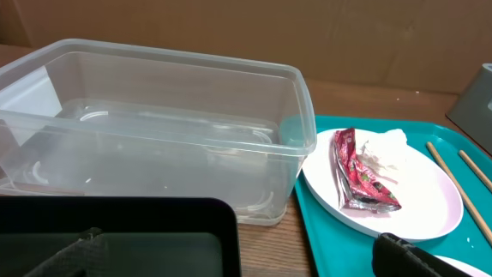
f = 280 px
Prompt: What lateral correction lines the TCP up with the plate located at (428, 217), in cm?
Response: Probably 20.8 centimetres right.

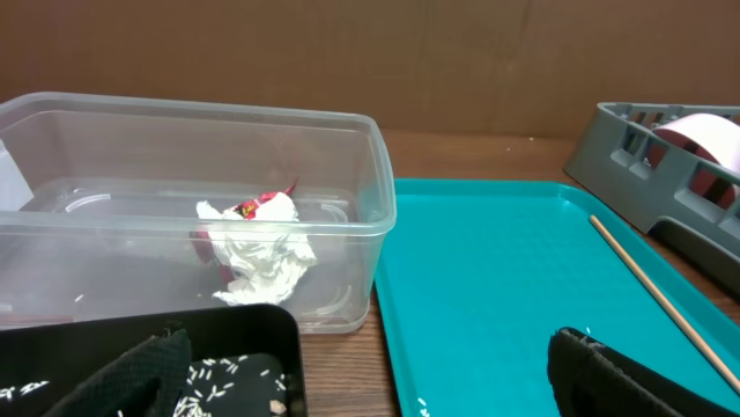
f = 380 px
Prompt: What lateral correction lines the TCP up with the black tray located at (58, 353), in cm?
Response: Probably 18.8 centimetres left.

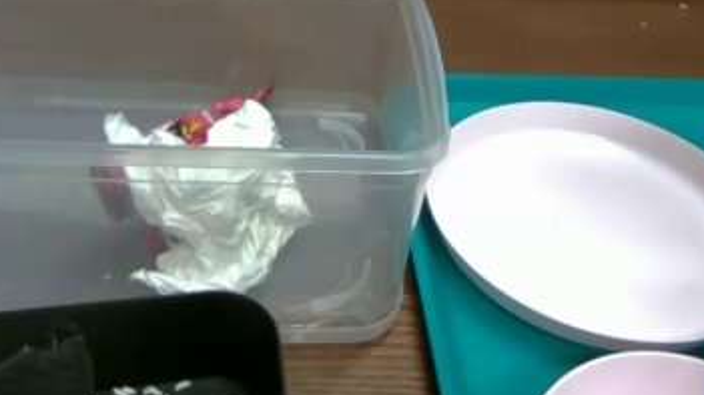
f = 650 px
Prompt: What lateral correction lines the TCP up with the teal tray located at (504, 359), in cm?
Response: Probably 4.4 centimetres right.

